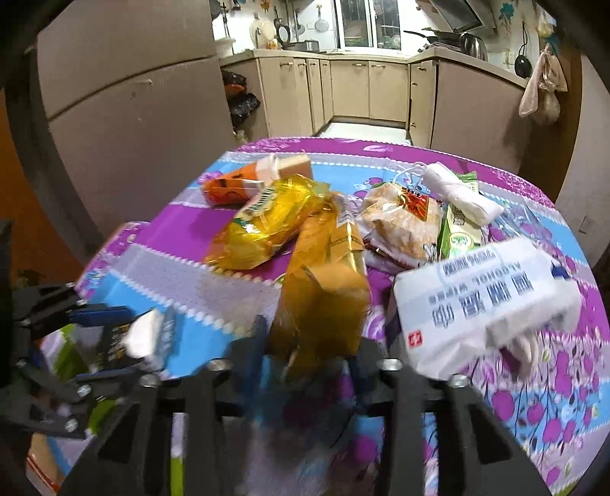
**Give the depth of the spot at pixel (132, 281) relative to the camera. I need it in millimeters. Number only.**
183

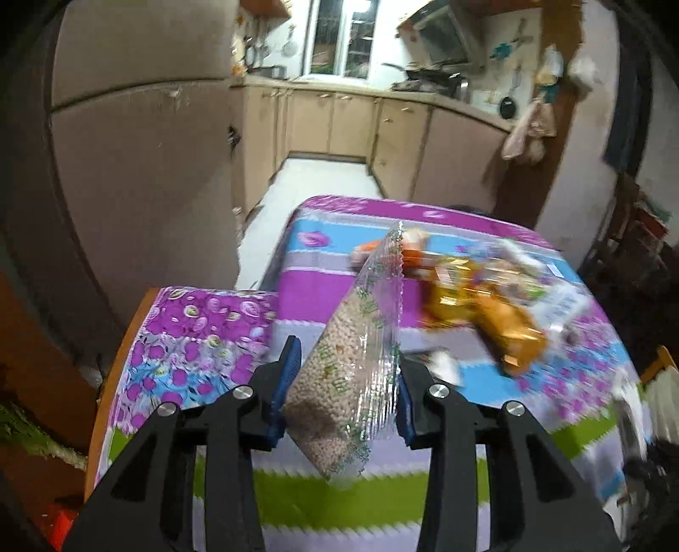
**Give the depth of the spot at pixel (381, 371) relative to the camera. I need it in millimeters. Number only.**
85

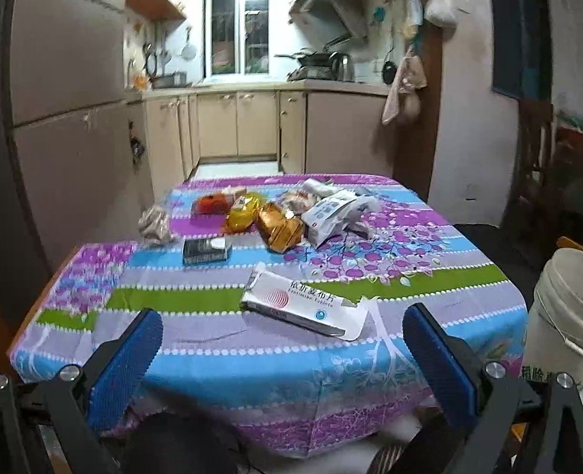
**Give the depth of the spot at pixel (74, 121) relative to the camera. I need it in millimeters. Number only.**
568

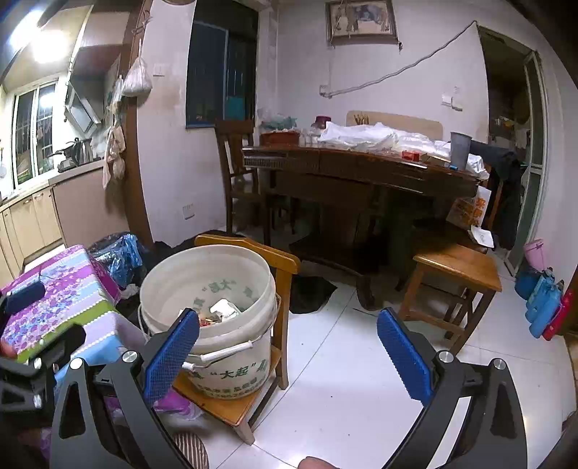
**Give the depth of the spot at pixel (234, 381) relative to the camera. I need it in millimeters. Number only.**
366

